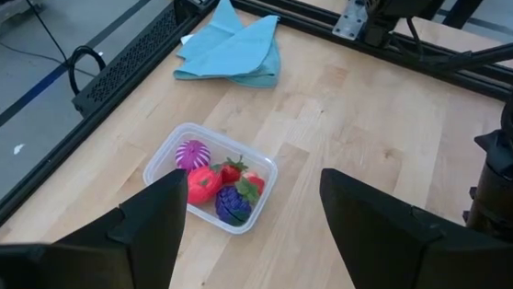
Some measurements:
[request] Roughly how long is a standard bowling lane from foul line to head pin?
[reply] About 18 metres (60 feet)
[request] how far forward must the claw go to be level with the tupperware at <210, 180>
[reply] 10.8 inches
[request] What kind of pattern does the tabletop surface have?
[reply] Light wood grain in strips
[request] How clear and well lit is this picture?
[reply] It is evenly lit and fairly clear, though a little soft.
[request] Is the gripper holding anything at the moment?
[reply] No, nothing
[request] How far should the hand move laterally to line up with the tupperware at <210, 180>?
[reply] left: 1.5 inches
